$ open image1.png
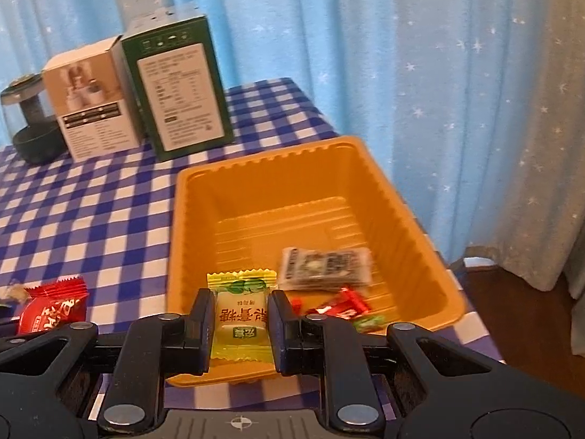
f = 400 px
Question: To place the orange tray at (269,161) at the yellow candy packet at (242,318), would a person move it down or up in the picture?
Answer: Down

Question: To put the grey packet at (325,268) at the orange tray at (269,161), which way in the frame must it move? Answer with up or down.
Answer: Up

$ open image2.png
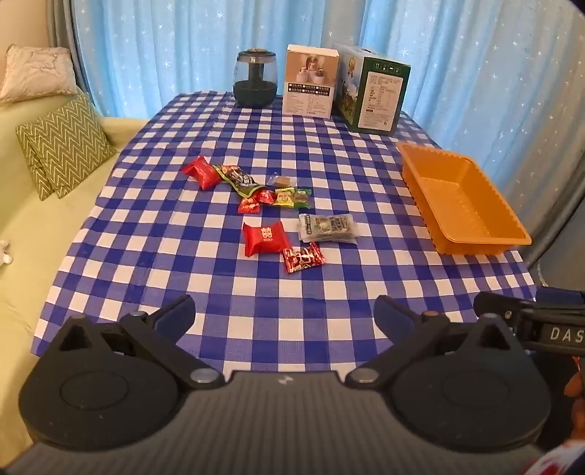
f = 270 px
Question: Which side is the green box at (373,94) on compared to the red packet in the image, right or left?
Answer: Right

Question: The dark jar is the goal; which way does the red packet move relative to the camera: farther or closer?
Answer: Farther

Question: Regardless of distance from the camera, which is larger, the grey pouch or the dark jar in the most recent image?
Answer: The dark jar

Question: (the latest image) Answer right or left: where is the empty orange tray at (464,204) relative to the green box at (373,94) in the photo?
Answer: Right

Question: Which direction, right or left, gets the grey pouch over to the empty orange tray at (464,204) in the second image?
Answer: Right

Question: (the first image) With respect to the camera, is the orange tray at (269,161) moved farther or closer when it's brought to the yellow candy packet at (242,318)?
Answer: Closer

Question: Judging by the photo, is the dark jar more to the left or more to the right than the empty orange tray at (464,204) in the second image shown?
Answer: Left

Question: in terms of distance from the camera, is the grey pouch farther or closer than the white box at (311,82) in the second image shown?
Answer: Closer

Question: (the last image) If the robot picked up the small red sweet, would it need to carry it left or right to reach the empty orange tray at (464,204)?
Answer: Right

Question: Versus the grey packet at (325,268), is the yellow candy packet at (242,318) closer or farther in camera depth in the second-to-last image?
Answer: Closer

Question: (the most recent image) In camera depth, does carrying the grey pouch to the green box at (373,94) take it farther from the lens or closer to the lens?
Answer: Farther

